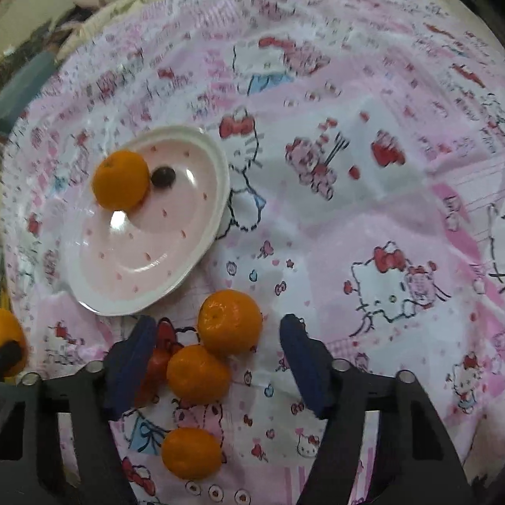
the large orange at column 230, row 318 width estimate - 4.1 centimeters
